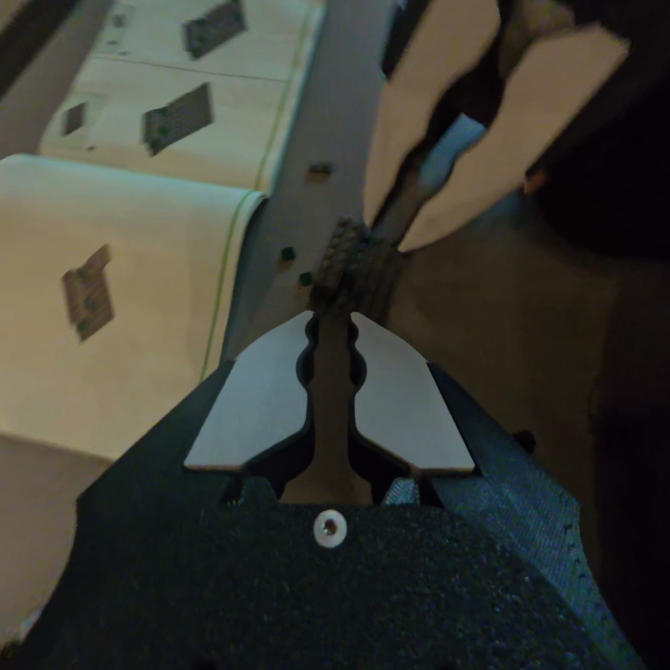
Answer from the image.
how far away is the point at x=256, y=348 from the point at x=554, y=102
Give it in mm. 137 mm
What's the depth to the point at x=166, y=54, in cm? 22.8 cm
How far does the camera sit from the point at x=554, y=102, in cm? 9.9 cm
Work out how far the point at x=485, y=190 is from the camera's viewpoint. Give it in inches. 4.5 in
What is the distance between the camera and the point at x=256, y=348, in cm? 10.1 cm
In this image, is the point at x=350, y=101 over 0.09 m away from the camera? yes
